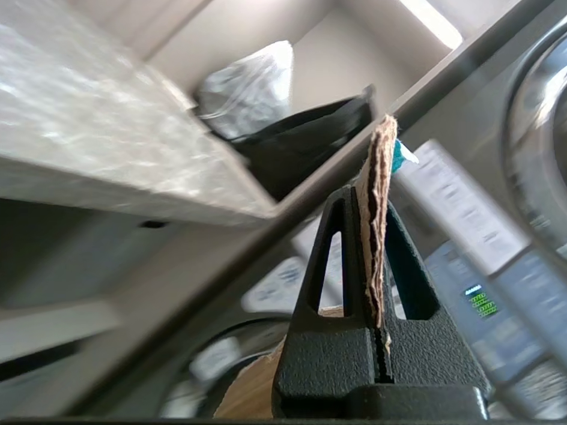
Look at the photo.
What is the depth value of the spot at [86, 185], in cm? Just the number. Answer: 36.6
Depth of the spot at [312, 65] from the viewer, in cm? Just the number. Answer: 110.3
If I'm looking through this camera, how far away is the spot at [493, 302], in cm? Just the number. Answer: 66.0
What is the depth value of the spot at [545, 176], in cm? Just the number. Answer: 65.9
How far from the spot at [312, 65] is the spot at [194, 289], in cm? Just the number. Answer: 68.4
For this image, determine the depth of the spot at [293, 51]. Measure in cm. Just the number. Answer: 113.3
